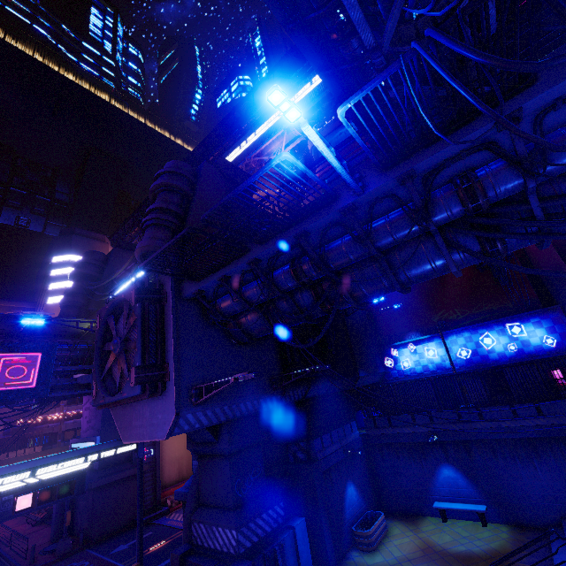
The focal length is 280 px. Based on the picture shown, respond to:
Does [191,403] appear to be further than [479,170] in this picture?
Yes

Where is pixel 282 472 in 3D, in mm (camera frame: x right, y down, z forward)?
(-23, 9756, 14555)

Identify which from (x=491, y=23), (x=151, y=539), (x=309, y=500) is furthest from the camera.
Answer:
(x=151, y=539)

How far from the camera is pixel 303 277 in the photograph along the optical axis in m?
9.07

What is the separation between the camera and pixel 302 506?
551 inches

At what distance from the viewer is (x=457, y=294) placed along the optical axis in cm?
2288

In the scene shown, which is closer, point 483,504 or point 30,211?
point 483,504

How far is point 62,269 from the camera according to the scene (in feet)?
161

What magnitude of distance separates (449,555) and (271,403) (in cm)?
1003

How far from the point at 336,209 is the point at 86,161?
85814mm

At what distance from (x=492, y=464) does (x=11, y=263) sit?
302 feet

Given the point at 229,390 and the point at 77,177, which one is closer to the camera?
the point at 229,390

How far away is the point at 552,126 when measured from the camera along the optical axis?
5918mm

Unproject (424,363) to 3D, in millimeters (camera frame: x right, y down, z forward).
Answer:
(11481, 6474, 22891)

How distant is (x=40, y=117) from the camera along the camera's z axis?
61188 mm

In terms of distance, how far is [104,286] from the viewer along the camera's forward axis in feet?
97.3

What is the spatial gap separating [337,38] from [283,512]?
702 inches

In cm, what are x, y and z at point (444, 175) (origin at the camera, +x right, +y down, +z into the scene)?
(392, -261, 687)

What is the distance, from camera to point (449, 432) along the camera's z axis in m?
15.8

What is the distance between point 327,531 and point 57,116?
3389 inches

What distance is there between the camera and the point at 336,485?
15.0 meters

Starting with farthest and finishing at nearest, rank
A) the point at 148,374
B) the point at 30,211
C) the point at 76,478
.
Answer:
the point at 30,211 → the point at 76,478 → the point at 148,374

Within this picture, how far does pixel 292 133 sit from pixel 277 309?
114 feet
